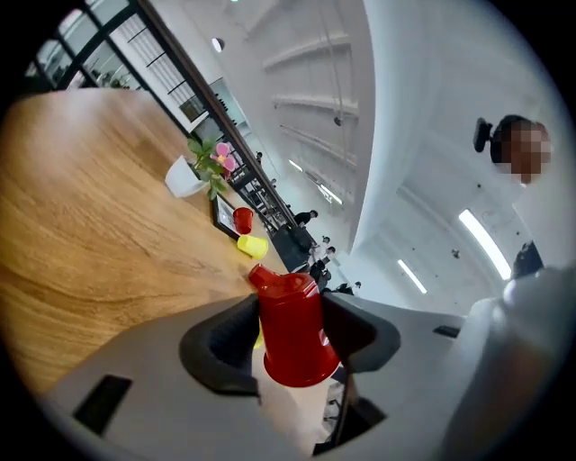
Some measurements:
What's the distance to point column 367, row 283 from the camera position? 379 cm
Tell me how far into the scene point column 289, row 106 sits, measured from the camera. 381 cm
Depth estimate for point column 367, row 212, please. 248 cm
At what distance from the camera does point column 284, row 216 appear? 142 cm
